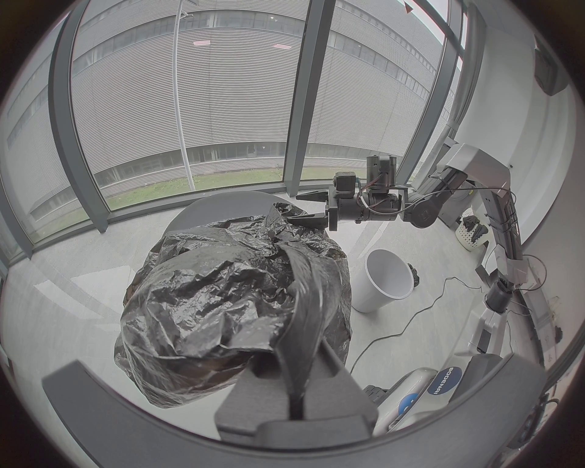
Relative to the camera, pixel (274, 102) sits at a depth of 73 cm.
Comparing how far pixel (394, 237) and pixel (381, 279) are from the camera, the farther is pixel (394, 237).
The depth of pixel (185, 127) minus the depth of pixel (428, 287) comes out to -13 cm.
